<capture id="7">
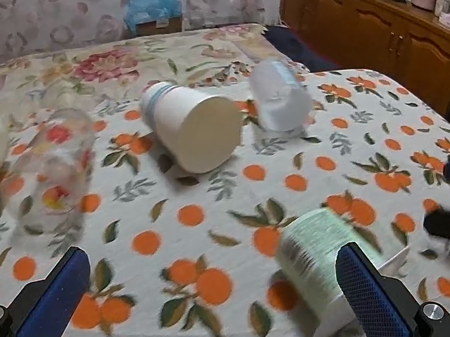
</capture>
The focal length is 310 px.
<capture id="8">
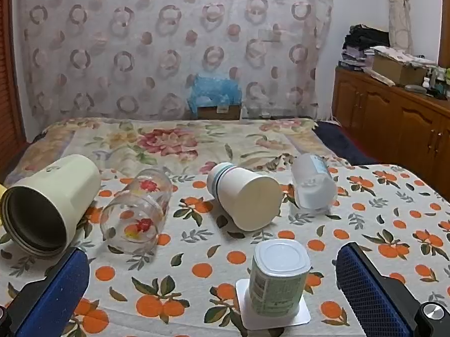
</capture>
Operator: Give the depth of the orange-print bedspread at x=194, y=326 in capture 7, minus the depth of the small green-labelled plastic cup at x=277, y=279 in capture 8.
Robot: -50 mm
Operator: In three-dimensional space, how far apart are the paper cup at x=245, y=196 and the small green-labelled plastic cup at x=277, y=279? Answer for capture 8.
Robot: Approx. 133 mm
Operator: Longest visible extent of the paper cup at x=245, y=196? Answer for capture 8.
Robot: Approx. 98 mm
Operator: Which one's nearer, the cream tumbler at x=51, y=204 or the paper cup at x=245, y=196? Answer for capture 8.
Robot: The cream tumbler
